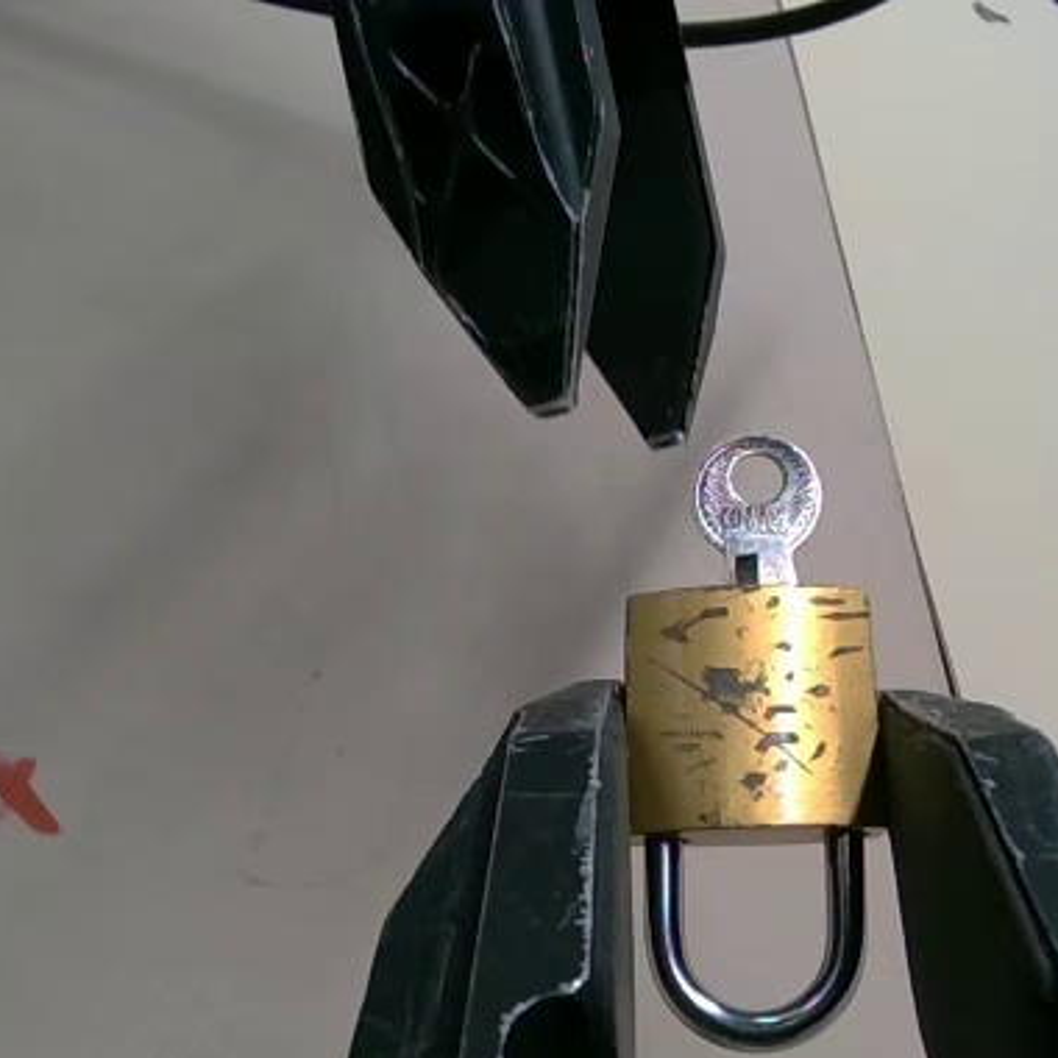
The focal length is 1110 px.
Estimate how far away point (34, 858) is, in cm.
16.8
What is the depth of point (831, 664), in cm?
9.9
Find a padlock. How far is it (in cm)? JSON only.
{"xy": [753, 703], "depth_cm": 9.7}
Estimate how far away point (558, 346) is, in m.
0.112
